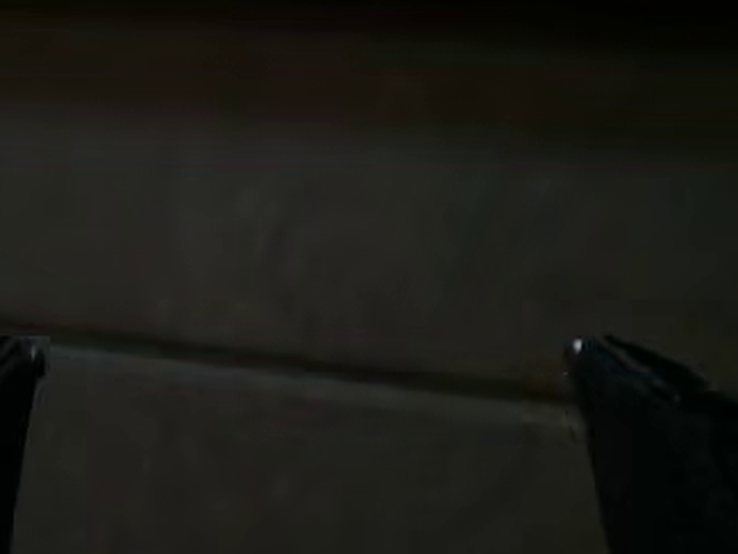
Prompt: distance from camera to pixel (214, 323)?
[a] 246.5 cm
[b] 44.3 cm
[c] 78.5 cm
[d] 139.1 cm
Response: [b] 44.3 cm

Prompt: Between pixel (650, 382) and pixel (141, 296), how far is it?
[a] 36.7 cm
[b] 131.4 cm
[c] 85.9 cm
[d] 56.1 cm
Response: [a] 36.7 cm

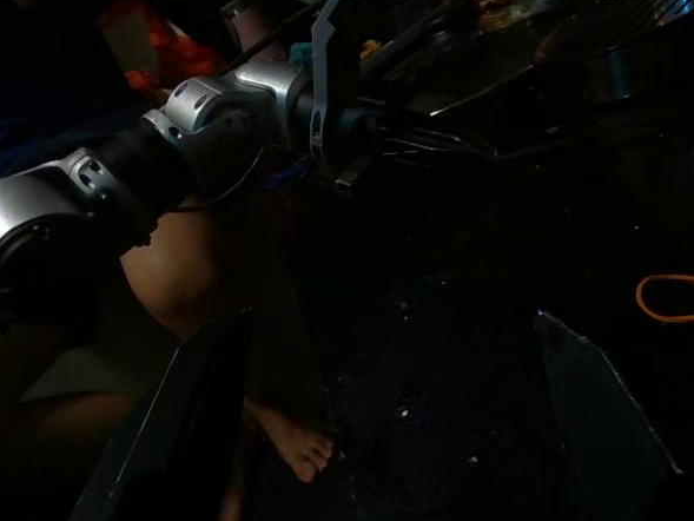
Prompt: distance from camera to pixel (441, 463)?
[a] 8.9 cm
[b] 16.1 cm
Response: [b] 16.1 cm

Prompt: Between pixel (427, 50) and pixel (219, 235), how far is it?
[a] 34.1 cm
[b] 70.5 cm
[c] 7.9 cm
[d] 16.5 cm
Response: [a] 34.1 cm

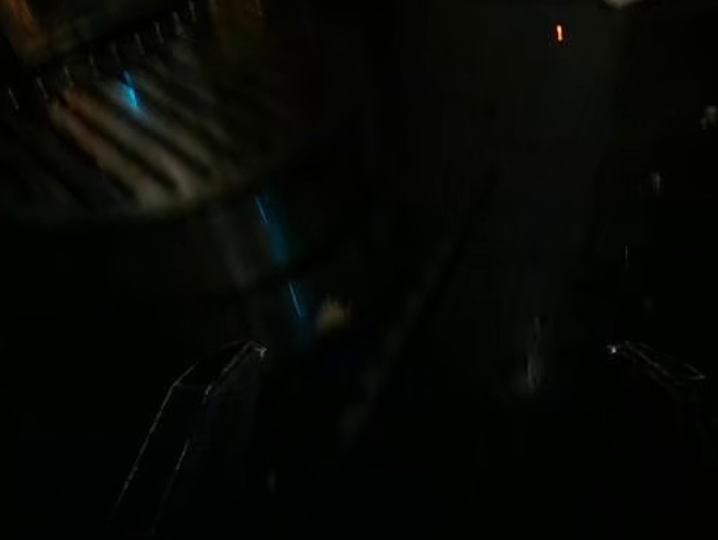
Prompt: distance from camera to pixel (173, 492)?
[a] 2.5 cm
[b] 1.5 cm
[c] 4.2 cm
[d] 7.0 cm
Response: [d] 7.0 cm

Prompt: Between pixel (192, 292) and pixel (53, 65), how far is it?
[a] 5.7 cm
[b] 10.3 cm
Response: [b] 10.3 cm

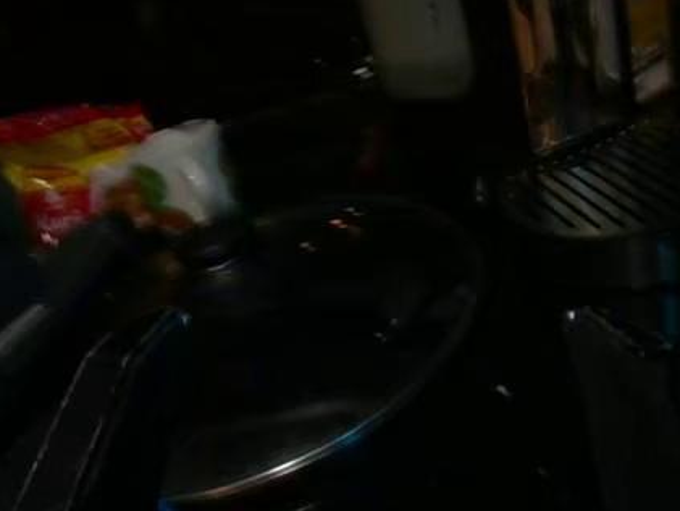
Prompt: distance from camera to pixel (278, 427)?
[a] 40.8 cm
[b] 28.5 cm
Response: [b] 28.5 cm

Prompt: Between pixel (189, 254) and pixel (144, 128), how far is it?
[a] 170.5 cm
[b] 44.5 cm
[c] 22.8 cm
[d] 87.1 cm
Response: [c] 22.8 cm

